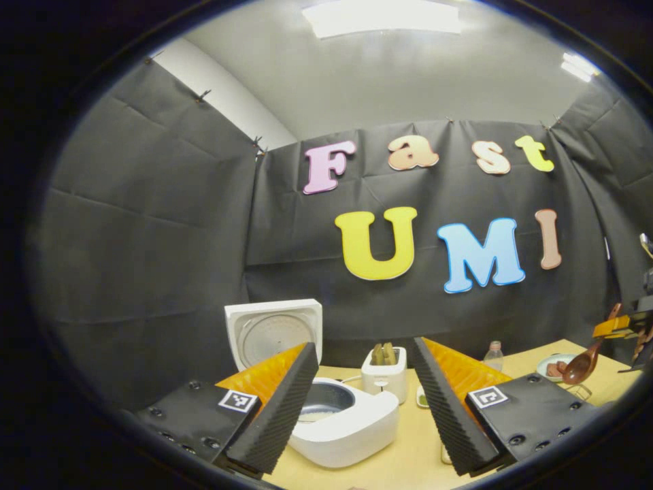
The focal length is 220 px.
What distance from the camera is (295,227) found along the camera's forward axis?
1090 mm

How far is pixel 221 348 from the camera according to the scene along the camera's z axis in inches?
32.99

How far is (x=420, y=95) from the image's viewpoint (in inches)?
66.25

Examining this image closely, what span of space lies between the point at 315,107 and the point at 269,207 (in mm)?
2014

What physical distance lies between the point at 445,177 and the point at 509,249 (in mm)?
471

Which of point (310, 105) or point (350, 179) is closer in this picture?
point (350, 179)

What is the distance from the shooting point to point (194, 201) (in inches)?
33.98

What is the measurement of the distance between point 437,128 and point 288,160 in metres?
0.930

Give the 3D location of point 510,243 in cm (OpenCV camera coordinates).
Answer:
(75.2, -0.9, 65.9)

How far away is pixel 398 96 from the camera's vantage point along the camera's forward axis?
1.815m

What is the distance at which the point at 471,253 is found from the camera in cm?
73.1

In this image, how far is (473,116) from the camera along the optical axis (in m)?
1.648

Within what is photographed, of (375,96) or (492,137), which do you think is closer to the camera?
(492,137)

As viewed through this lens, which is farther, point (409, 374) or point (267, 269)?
point (267, 269)

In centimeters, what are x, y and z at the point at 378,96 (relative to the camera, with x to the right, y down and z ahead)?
(49.7, -194.6, 188.8)

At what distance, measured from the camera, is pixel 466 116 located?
1706 millimetres

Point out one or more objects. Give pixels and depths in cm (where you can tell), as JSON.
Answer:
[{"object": "small plastic bottle", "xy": [492, 355], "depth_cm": 37.2}, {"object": "white rice cooker", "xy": [349, 425]}, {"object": "white toaster-like box", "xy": [385, 377], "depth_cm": 50.2}, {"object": "dark wooden spoon", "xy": [581, 365]}]

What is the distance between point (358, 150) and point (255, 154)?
2.417ft
